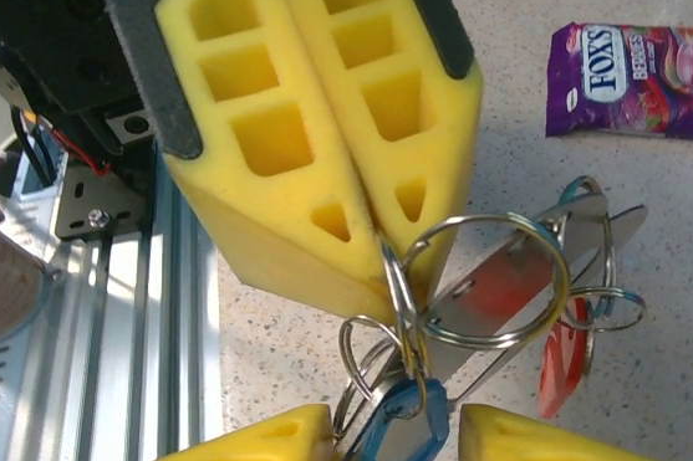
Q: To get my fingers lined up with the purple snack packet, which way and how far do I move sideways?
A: right by 226 mm
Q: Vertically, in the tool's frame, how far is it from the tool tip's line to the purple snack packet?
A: up by 21 mm
